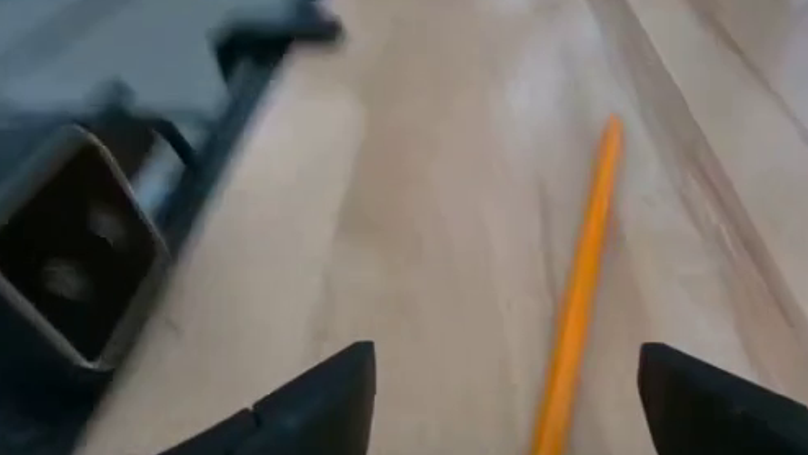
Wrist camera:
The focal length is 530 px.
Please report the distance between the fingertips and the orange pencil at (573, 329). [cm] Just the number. 4.2
